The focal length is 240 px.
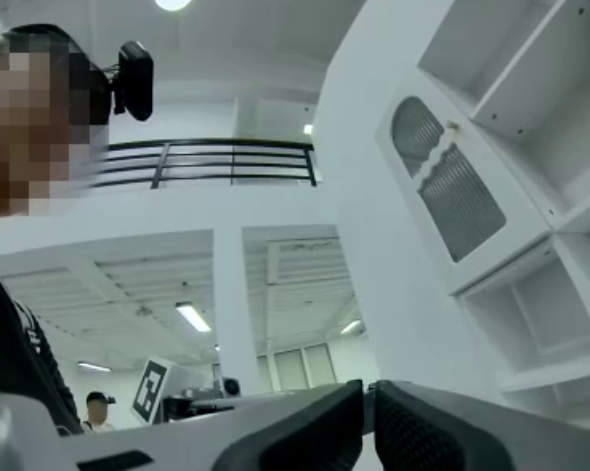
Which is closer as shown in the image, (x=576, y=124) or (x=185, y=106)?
(x=576, y=124)

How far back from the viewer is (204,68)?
3608 mm

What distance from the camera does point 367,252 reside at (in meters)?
1.555

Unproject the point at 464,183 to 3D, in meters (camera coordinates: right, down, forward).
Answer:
(0.382, -0.132, 0.465)

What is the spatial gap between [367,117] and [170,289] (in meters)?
3.048

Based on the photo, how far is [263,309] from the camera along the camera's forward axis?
405.0 cm

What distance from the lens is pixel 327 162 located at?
234.0 cm

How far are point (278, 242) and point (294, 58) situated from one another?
376.0 centimetres

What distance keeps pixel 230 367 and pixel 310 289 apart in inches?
94.58

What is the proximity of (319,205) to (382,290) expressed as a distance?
106.1 cm

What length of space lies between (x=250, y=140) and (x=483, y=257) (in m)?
2.903

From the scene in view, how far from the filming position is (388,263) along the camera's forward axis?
129.5cm

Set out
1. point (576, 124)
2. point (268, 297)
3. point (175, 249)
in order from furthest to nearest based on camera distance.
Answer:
1. point (268, 297)
2. point (175, 249)
3. point (576, 124)

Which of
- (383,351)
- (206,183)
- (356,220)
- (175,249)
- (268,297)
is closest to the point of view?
(383,351)

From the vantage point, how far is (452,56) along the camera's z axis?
57.0 centimetres

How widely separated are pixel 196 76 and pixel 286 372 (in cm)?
681.9

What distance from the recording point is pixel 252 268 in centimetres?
287.2

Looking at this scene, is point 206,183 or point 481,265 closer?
point 481,265

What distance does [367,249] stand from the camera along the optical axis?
155.3 centimetres

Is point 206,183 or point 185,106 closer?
point 206,183

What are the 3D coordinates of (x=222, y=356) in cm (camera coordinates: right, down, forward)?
(-49.4, 74.9, 147.1)

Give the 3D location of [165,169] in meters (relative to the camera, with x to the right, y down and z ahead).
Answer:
(-1.355, -0.687, 2.509)

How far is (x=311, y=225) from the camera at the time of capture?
6.852ft
